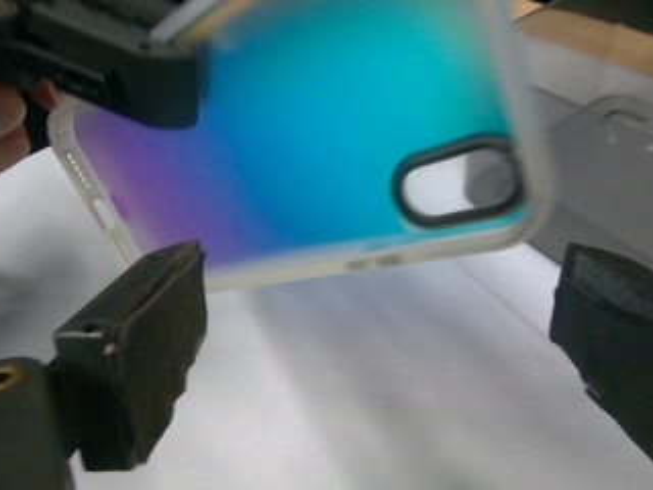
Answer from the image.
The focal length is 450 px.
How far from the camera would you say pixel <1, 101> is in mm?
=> The depth is 159 mm.
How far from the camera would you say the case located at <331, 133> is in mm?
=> 122 mm or so.
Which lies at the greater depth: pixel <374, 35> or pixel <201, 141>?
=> Pixel <201, 141>, by depth.
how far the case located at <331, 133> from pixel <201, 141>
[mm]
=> Around 47 mm.
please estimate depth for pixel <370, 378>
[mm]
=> I'd say 226 mm.
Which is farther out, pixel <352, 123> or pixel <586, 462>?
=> It would be pixel <586, 462>.
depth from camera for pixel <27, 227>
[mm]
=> 350 mm or so.
